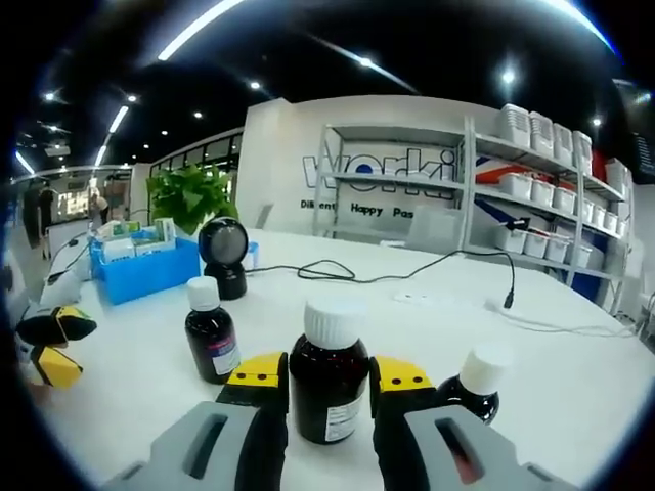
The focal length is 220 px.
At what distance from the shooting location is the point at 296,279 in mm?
461

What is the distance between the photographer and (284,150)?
291.2cm

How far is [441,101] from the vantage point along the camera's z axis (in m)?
2.025

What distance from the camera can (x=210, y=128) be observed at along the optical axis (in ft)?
11.843

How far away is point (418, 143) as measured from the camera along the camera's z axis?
2.259m

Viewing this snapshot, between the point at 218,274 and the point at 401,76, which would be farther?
the point at 401,76

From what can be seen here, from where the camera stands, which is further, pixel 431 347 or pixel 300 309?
pixel 300 309

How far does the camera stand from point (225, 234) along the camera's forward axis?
32.0 centimetres

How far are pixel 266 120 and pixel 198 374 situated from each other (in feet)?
11.675

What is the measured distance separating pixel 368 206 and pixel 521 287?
2.267 m

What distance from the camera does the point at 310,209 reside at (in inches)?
115.59

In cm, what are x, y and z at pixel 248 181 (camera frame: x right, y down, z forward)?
(-138.7, -111.4, 307.5)

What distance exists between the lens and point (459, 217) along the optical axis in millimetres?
1523

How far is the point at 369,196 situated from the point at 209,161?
3818 millimetres

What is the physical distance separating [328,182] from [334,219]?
49.4 centimetres

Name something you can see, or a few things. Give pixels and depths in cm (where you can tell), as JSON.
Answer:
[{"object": "white table", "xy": [573, 358]}, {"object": "brown medicine bottle", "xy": [329, 378], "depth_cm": 9.3}]

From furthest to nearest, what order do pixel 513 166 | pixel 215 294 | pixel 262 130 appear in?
pixel 262 130 → pixel 513 166 → pixel 215 294

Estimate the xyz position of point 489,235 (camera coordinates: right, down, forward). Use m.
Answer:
(1.749, -0.191, 2.028)
